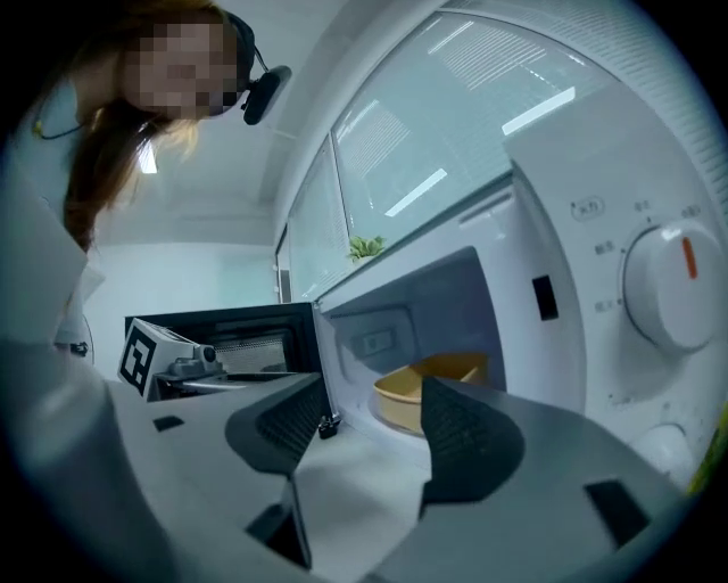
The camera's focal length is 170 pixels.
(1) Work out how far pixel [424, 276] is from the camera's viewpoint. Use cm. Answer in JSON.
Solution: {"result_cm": 15.1}
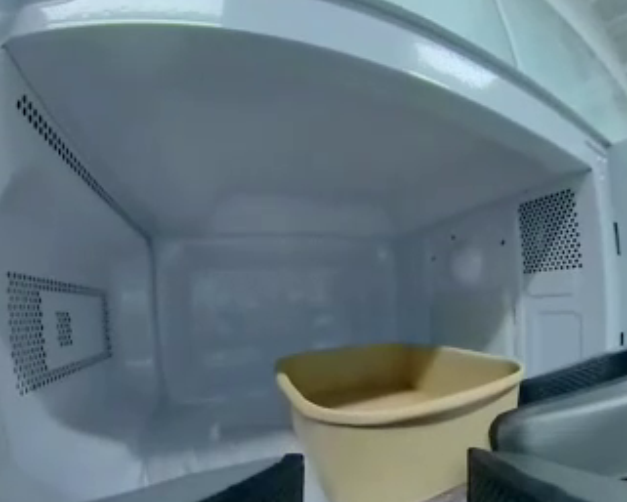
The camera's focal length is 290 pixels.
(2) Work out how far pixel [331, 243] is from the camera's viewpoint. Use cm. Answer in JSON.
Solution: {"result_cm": 34.6}
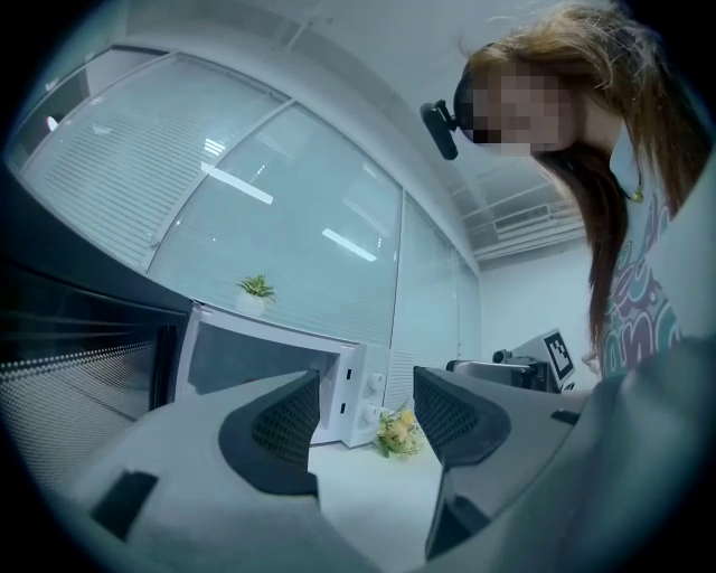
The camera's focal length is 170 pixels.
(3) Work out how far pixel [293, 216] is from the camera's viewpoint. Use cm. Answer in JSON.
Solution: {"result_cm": 65.2}
